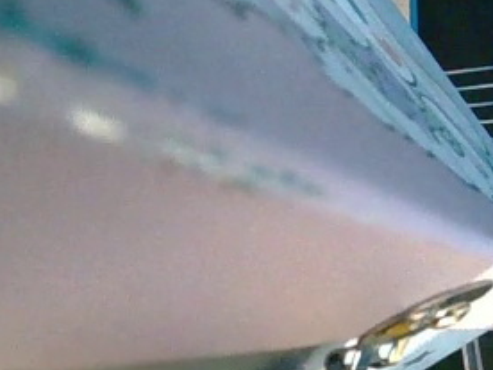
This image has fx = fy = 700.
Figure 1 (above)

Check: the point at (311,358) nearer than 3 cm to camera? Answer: no
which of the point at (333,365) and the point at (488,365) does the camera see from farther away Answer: the point at (488,365)
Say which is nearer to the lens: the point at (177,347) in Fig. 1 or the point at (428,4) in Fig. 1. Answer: the point at (177,347) in Fig. 1
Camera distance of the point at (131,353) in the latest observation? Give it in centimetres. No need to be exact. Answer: 6 cm
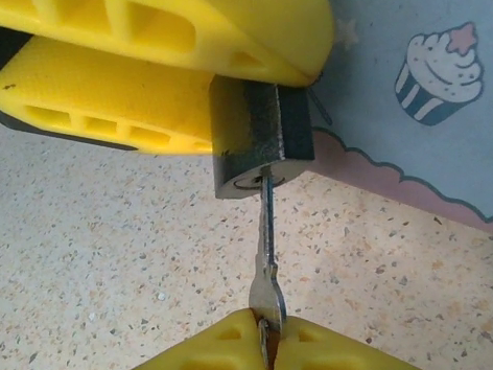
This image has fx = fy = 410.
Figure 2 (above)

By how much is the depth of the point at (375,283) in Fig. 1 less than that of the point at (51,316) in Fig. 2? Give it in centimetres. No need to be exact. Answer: 15 cm
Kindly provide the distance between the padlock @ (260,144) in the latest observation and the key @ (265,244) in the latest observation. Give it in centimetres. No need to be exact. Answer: 2 cm
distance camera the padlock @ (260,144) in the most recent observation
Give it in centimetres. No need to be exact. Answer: 8 cm
